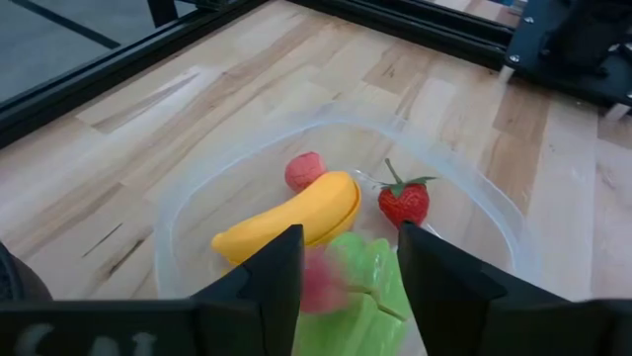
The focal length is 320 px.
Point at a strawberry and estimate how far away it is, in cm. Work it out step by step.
Location: (402, 199)
Edges: (381, 191), (429, 200)
Size in pixels = sqrt((429 - 381)**2 + (200 - 191)**2) = 49 px
Real size ~ 3.0 cm
Depth = focal length * real size / size in pixels = 320 * 3.0 / 49 = 19.6 cm
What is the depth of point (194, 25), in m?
0.353
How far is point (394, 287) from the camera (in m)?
0.149
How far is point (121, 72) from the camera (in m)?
0.298
